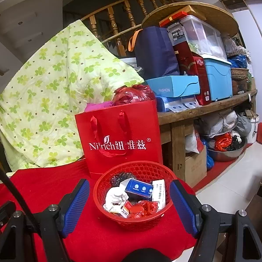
is the basket at pixel (137,221) nearer to camera compared to the wooden shelf at pixel (203,109)
Reply YES or NO. -> YES
Find which of the point at (129,91) and the point at (225,135) lies farther from the camera. -> The point at (225,135), I'd say.
what is distance of the point at (186,36) to the camera -> Around 0.753 meters.
depth of the point at (88,122) -> It's 0.553 meters away.
how far away is the point at (237,92) from the camera in this shot -> 1.122 meters or so.
If you stretched a string from the basket at pixel (137,221) straight to the wooden shelf at pixel (203,109), how long would it be? -> Looks like 0.726 meters.
From this vantage point, how far off is the point at (80,86)? -> Close to 0.911 meters.
Depth estimate for the point at (133,241), please. -> Roughly 0.297 meters from the viewpoint.
